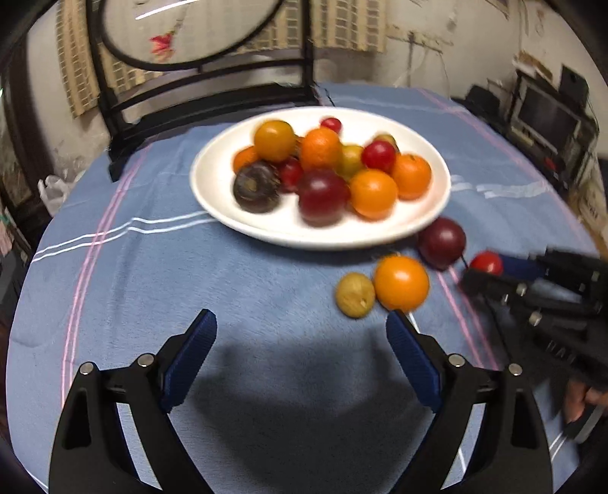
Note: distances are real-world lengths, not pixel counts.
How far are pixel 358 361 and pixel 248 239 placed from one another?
0.121 meters

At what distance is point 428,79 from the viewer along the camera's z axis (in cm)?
84.0

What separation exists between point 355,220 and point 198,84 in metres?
1.027

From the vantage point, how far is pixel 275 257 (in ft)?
0.559

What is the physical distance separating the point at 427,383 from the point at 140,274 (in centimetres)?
20.6

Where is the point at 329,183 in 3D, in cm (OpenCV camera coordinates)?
(2.0, -4.6, 15.8)

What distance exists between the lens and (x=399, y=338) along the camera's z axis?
9.5 cm

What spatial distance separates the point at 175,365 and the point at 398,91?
714 mm

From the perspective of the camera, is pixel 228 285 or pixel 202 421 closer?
pixel 202 421

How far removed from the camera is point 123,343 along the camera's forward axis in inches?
4.90

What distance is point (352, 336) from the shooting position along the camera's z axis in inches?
5.27

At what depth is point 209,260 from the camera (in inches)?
6.73

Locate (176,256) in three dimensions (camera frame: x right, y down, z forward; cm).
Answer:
(-10.3, 0.6, 17.3)

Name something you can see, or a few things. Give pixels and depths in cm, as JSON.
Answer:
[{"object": "olive-yellow fruit", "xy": [354, 295], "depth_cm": 13.1}, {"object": "red tomato", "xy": [486, 263], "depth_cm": 12.6}, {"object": "orange fruit", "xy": [401, 282], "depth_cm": 12.7}, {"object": "dark plum", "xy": [442, 243], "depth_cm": 14.1}]

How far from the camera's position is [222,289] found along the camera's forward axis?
15.5 cm

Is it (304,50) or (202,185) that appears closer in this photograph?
(202,185)

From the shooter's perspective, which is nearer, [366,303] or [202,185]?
[366,303]

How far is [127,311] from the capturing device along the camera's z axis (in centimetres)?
14.0
